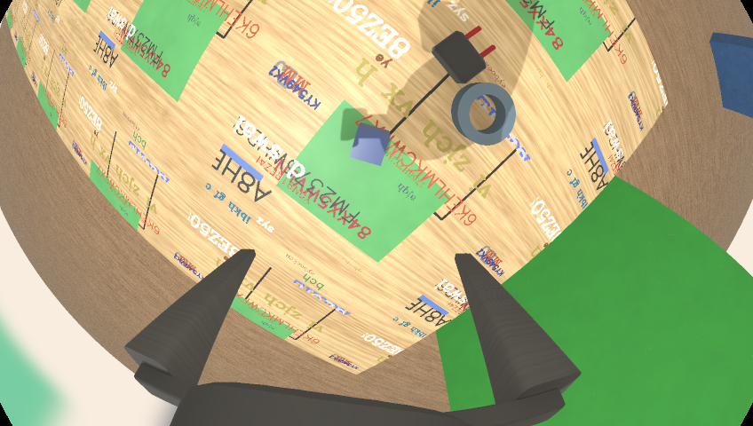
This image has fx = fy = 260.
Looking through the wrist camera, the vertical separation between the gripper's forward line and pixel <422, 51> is 99 millimetres up.
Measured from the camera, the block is 190 millimetres away.
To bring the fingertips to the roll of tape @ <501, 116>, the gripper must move 113 millimetres right, 50 millimetres up and 120 millimetres forward.
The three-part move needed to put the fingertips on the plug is 72 millimetres right, 95 millimetres up and 110 millimetres forward.
